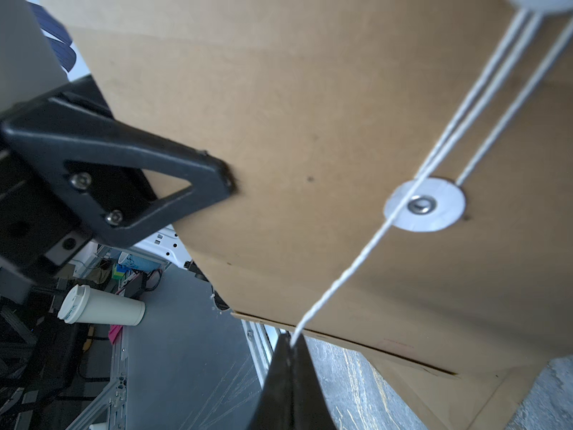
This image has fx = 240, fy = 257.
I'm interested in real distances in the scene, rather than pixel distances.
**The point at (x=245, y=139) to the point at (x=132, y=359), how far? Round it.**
Looks like 34 inches.

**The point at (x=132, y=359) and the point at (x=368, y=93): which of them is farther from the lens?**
The point at (x=132, y=359) lies farther out.

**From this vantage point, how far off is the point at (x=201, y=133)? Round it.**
That's 3 inches.

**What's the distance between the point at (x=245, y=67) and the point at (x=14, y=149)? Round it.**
Just about 4 inches.

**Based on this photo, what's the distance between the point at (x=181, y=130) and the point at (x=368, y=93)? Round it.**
approx 3 inches

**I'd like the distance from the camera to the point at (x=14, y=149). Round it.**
4 inches from the camera.

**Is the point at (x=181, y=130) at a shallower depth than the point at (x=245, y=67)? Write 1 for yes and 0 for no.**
0

